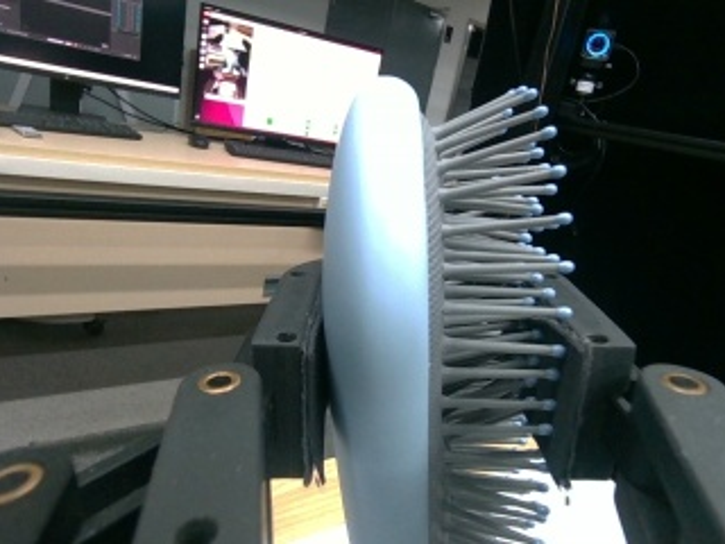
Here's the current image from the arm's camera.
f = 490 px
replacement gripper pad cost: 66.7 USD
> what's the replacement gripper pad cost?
The replacement gripper pad costs 66.7 USD.
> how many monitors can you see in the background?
Two monitors
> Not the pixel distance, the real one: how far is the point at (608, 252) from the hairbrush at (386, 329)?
1.44 metres
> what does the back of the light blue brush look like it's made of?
Smooth plastic
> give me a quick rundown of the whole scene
A black gripper is holding a light blue hairbrush upright, with its grey bristles pointing right. Behind it is a light wood desk with monitors and keyboards on it. The right side of the background is mostly dark, with a small device showing a glowing blue ring.
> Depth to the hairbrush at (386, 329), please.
0.08 metres
